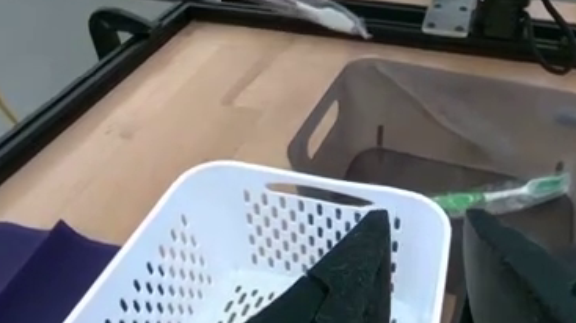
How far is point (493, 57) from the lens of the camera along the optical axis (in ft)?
1.691

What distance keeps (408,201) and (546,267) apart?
0.192 m

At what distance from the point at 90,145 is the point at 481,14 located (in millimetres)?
401

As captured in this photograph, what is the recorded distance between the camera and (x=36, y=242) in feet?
1.239

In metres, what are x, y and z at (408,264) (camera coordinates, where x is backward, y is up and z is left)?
(-0.284, -0.058, -0.069)

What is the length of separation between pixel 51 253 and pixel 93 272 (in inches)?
1.15

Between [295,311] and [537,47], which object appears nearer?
[295,311]

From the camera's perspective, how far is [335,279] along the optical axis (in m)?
0.074

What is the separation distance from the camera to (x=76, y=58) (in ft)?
7.703

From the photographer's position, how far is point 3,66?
92.03 inches

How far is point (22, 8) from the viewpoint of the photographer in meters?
2.783

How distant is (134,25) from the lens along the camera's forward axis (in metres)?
0.568

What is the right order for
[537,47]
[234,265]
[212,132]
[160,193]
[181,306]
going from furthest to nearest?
1. [537,47]
2. [212,132]
3. [160,193]
4. [234,265]
5. [181,306]

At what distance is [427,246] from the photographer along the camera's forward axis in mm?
260

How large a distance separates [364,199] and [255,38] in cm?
35.9

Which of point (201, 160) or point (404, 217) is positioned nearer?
point (404, 217)

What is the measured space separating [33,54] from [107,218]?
229.1 centimetres

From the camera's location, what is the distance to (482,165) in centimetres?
38.8

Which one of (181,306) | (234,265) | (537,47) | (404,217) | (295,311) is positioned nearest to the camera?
(295,311)

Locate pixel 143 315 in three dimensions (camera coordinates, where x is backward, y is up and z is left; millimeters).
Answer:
(-268, -75, 69)

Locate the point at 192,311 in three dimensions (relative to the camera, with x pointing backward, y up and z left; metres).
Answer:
(-0.306, -0.085, 0.052)

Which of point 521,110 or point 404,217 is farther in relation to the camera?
point 521,110

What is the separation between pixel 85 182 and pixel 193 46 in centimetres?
21.8
